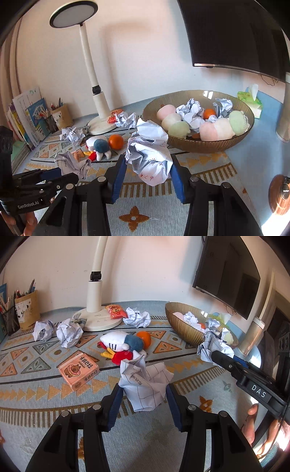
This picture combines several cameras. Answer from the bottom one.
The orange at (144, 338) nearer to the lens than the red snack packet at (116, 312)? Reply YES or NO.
YES
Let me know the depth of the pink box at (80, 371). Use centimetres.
14.6 cm
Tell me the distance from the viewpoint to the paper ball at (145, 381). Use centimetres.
10.4 cm
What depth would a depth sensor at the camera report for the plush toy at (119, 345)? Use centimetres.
19.4 cm
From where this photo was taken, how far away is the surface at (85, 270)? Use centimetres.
25.4 cm
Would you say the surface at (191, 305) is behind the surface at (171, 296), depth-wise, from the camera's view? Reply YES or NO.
YES
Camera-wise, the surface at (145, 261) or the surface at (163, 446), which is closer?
the surface at (163, 446)
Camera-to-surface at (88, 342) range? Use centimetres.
22.7 cm
